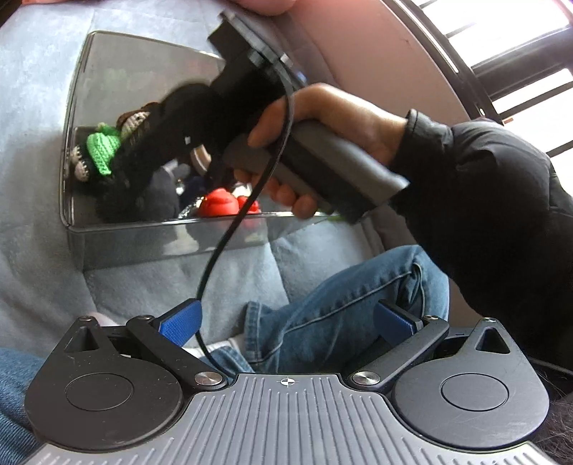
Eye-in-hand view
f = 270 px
Say whether the spot at pixel (104, 150) is located less than 20 inches from the camera that shot this.
yep
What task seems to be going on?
Someone seems to be using a hand-held gripper to handle small items in a metal container.
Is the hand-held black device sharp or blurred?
Somewhat blurred.
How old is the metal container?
Can't tell from the photo.
Estimate the camera's range to the surface at (86, 121).
9.6 inches
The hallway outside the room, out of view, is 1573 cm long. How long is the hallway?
The hallway is 1573 cm long.
Give me the depth of the surface at (409, 71).
20.1 inches
depth from camera for the surface at (284, 458)
1.4 inches
